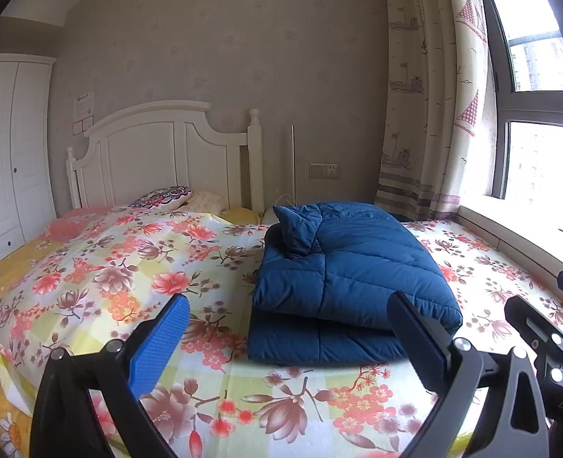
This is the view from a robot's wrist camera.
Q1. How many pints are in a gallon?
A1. 8 pints

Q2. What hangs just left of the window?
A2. It is a light-coloured curtain with a printed pattern.

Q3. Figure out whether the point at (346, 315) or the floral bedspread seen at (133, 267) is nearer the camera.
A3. The point at (346, 315).

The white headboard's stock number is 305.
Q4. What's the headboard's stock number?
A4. 305

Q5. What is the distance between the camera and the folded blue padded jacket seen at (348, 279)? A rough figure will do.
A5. 226 mm.

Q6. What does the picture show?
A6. A folded blue padded item, likely a jacket, lies on a floral bedspread in a bedroom, with black and blue gripper fingers in the foreground.

